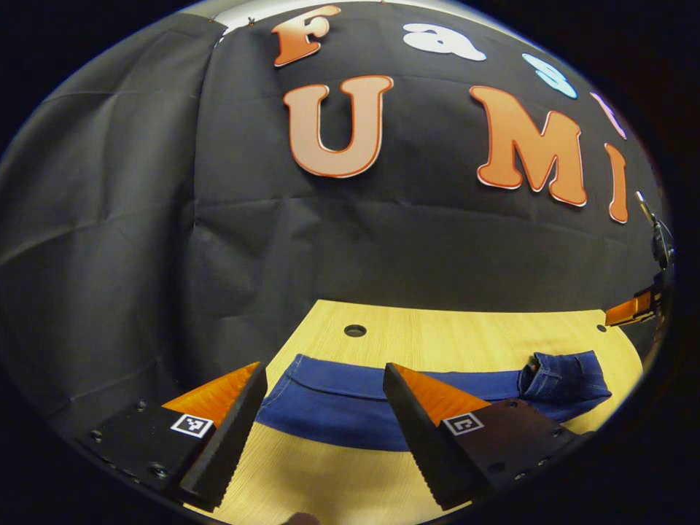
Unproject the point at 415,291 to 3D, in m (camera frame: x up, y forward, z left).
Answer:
(-0.093, 0.652, -0.190)

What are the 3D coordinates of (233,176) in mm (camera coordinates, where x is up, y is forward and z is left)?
(276, 546, 314)

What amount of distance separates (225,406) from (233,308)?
0.70 m

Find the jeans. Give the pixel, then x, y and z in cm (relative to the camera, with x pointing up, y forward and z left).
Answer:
(331, 401), at (-27.5, 34.0, 2.6)

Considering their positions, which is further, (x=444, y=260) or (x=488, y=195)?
(x=444, y=260)

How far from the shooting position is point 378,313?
67.0 centimetres

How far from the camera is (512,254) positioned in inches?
20.68

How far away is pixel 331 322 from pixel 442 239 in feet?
1.27

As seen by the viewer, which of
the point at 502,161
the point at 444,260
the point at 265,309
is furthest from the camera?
the point at 265,309

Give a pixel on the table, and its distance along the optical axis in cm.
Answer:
(440,339), 54.0 cm

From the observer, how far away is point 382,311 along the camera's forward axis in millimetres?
678

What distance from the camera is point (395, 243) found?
23.48 inches

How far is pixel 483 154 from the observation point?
42.2 cm

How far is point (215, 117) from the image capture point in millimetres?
452

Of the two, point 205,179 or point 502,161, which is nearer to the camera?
point 502,161

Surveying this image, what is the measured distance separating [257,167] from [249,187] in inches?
2.73

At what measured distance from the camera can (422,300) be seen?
66.1cm

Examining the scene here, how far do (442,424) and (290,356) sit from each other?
1.522ft

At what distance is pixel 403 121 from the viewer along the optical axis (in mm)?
436
